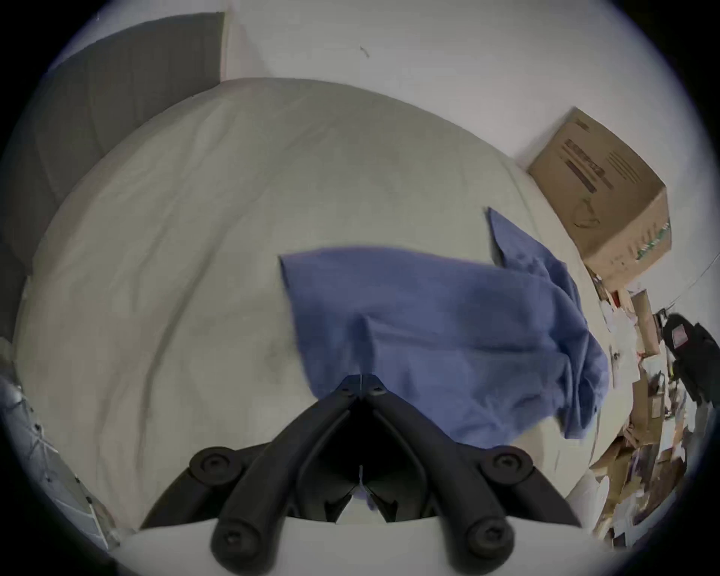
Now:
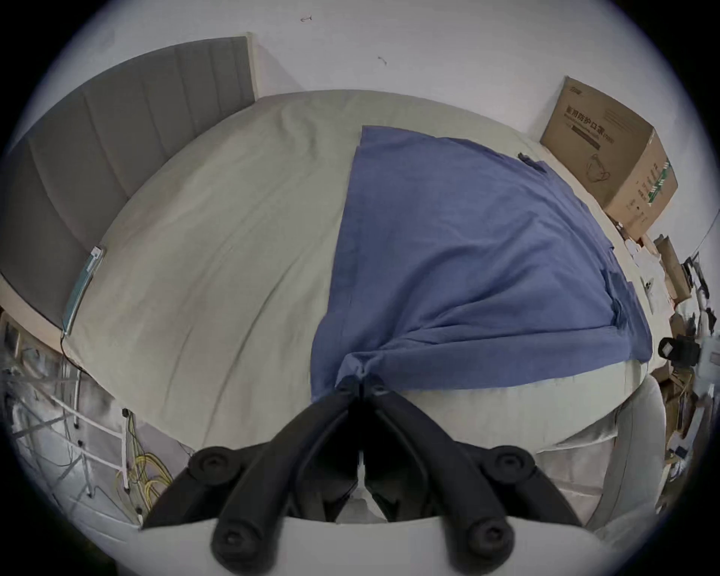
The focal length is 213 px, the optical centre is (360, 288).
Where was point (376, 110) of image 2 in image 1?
[325, 111]
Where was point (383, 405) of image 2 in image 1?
on the gripper
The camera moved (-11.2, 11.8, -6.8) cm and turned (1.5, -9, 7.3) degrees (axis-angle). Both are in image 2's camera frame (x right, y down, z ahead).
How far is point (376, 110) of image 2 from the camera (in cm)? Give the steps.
Match in image 1: (325, 111)
Lens distortion: too large to triangulate
Depth by eye ~ 46.0 cm
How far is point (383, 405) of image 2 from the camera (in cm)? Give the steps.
Match in image 1: it moves with the camera, so can't triangulate
Depth by eye ~ 7.6 cm
